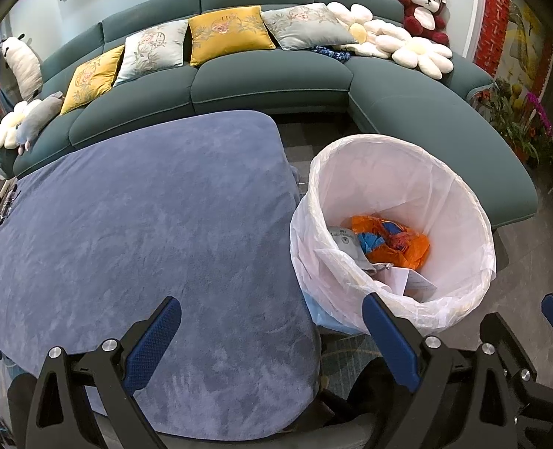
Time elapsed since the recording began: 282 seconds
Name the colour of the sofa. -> Dark green
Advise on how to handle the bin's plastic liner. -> Grip the liner gently by its rim and lift slowly so that it doesn't tear or spill what's inside.
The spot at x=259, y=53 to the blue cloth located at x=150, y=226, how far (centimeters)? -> 98 cm
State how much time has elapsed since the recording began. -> 282 seconds have elapsed since the recording began.
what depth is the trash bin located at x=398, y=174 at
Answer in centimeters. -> 30 cm
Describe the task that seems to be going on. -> The grippers seem to be tidying up by the table, probably putting rubbish into the bin or handling its liner.
